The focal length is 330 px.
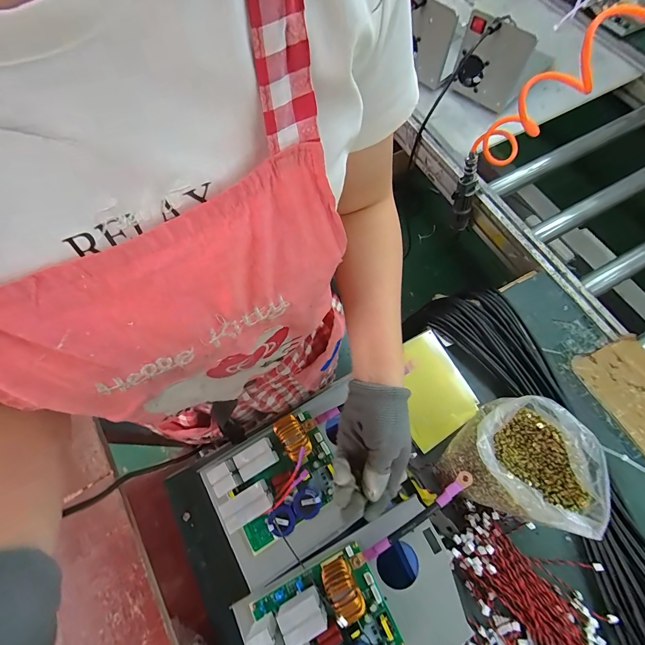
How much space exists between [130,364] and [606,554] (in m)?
0.674

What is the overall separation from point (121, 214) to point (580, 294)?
0.760 meters

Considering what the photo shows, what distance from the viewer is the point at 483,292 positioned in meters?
0.665

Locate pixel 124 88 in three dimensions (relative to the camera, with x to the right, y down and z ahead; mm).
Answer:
(-84, -99, 140)

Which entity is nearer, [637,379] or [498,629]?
[498,629]

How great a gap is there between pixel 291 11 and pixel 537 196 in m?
1.066

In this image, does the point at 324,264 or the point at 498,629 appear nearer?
the point at 324,264

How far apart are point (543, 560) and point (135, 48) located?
0.720 meters

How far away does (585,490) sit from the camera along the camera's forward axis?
44.0cm

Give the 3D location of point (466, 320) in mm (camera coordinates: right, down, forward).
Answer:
(273, -4, 632)

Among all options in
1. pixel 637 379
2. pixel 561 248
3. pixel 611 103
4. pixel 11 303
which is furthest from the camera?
pixel 611 103

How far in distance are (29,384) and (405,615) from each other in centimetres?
47.4

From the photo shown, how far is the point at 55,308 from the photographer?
0.175 metres

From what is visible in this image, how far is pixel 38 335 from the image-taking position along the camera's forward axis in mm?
177

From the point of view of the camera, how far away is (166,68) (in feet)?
0.465

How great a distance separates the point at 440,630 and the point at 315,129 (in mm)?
542

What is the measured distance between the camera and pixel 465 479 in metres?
0.441

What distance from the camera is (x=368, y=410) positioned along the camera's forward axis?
0.337 metres

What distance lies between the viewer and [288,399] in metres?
0.479

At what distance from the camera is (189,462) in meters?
0.572

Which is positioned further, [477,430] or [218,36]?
[477,430]

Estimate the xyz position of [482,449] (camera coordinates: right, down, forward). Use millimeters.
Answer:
(216, 171, 449)

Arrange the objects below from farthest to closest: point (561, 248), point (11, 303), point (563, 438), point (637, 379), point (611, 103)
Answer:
point (611, 103) > point (561, 248) > point (637, 379) > point (563, 438) > point (11, 303)
